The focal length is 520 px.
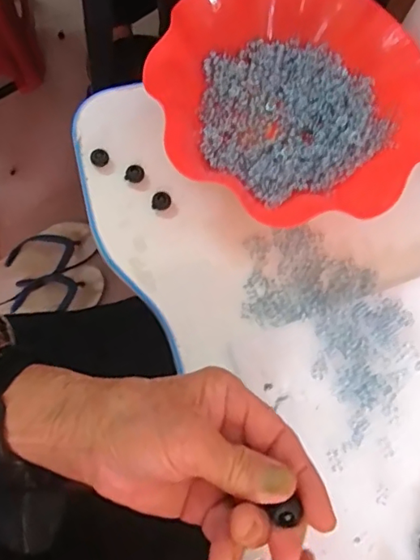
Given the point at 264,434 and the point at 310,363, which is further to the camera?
the point at 310,363

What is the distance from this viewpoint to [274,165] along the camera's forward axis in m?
0.416

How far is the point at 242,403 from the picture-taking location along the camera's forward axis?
0.308 meters

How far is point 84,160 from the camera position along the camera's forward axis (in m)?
0.420

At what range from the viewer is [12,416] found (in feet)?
1.017

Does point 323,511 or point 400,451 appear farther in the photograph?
point 400,451

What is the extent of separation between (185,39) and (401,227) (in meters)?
0.243

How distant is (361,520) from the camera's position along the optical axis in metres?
0.392

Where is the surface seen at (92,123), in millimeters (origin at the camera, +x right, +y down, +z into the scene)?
(-103, -138, 431)

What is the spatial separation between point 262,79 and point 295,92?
3.2 centimetres

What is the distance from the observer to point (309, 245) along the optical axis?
43.1 cm

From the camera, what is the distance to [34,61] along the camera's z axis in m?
1.072

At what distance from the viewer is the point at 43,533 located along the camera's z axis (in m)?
0.323

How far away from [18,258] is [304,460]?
849 millimetres

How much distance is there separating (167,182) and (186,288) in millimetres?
89

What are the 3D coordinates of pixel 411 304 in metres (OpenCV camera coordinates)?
(0.154, 0.014, 0.426)

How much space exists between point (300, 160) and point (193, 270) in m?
0.128

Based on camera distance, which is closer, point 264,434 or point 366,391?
point 264,434

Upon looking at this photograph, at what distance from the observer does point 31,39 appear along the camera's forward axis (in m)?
1.036

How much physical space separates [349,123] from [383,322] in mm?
162

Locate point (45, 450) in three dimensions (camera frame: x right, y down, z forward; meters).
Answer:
(-0.093, 0.092, 0.311)
